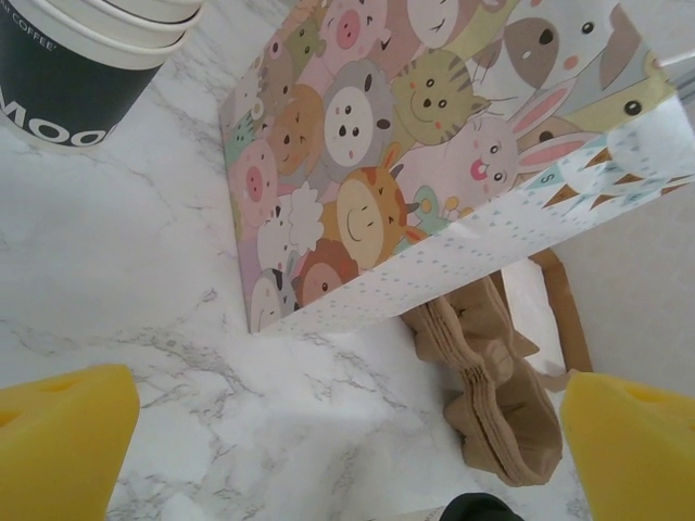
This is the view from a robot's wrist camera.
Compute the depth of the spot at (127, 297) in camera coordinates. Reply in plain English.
The range from the camera to the spot at (127, 297) is 25.9 centimeters.
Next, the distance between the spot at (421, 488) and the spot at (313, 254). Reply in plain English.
The real-world distance between the spot at (421, 488) and the spot at (313, 254) is approximately 23.1 centimeters.
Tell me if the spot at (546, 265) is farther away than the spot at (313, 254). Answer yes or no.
yes
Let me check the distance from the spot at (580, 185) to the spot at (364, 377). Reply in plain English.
The segment joining the spot at (580, 185) and the spot at (364, 377) has a length of 23.8 centimeters.
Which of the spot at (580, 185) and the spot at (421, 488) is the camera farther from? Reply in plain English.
Out of the spot at (580, 185) and the spot at (421, 488), the one further from the camera is the spot at (421, 488).
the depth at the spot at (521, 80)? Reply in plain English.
The spot at (521, 80) is at a depth of 17.8 centimeters.
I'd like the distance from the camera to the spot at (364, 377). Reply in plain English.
The camera is separated from the spot at (364, 377) by 36.5 centimeters.
